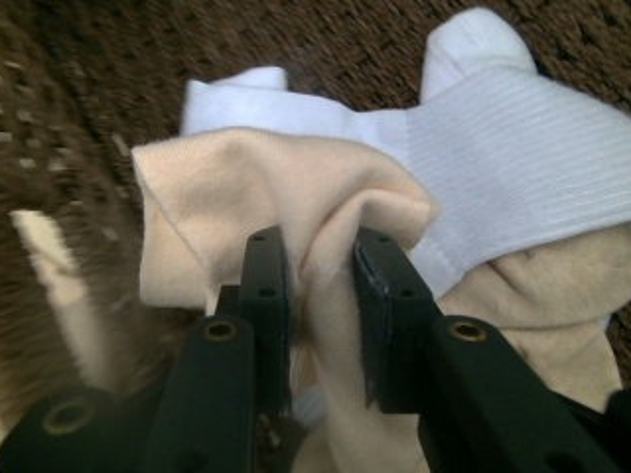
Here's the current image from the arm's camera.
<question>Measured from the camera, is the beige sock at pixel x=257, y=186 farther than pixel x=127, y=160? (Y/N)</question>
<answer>N</answer>
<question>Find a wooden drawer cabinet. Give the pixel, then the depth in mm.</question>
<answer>I can't answer that: there isn't a wooden drawer cabinet in the photo.</answer>
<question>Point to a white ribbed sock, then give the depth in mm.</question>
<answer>x=543, y=156, 153 millimetres</answer>
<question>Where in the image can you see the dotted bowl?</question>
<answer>No dotted bowl in view, so I can't say.</answer>
